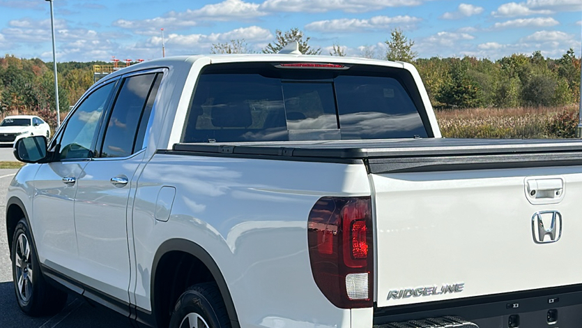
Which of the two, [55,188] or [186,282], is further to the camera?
[55,188]

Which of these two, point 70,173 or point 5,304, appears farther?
point 5,304

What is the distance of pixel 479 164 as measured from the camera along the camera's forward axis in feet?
10.8

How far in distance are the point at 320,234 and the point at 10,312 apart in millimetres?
4663

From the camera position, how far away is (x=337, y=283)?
10.1 feet

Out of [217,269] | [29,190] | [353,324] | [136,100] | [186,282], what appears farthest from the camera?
[29,190]

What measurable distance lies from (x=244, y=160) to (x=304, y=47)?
101ft

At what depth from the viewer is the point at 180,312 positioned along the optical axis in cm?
404

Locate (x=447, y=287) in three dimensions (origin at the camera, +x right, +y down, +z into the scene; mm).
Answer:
(623, 491, 3261)

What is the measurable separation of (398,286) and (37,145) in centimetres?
370

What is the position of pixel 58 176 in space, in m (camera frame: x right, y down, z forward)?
(-1.63, 0.09, 5.79)

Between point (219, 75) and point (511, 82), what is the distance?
66782 millimetres

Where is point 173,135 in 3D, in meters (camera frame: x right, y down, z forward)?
(-0.64, -0.16, 4.56)

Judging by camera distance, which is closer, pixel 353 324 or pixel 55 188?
pixel 353 324

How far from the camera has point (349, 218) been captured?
3044mm

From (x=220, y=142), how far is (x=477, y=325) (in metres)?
2.01

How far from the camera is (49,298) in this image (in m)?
6.55

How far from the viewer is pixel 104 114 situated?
5516mm

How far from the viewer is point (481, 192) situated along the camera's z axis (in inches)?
130

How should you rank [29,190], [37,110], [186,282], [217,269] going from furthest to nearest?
[37,110] > [29,190] > [186,282] > [217,269]

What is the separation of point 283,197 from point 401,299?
61 centimetres

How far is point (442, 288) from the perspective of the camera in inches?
128

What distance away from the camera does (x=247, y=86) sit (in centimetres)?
492
